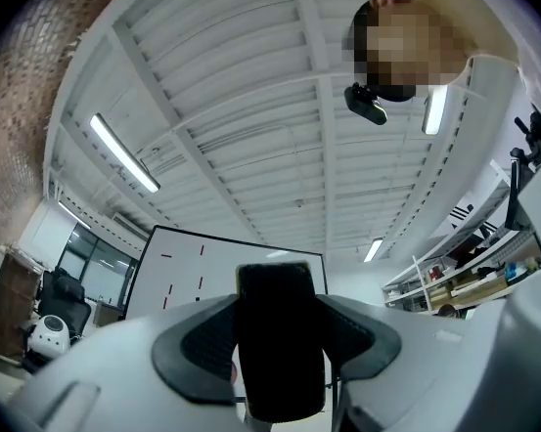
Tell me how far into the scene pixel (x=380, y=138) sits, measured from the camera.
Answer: 1.42 m
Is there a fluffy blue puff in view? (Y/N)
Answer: N
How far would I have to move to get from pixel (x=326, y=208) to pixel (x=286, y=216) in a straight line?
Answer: 0.76 m
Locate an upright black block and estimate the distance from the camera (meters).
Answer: (x=278, y=338), 0.08 m
